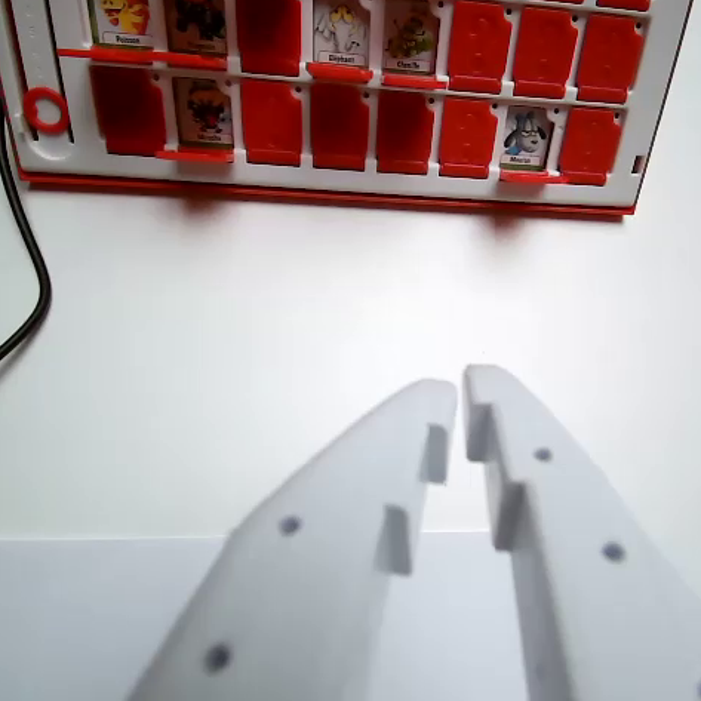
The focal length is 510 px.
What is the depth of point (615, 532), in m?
0.060
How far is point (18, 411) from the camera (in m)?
0.212
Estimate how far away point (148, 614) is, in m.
0.190
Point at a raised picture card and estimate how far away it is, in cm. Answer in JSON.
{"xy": [122, 15], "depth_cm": 21.8}
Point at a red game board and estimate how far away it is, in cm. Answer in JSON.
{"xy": [325, 188], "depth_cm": 25.7}
